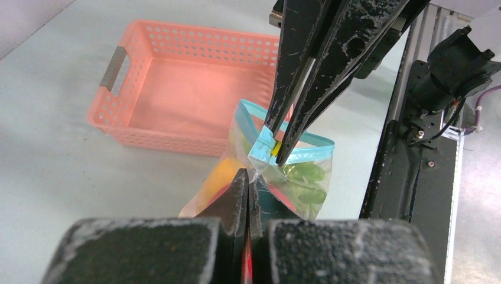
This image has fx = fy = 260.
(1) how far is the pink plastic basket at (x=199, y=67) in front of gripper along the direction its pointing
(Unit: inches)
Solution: Around 13.7 in.
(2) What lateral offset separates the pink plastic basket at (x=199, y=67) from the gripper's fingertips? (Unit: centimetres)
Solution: Left: 10.0 cm.
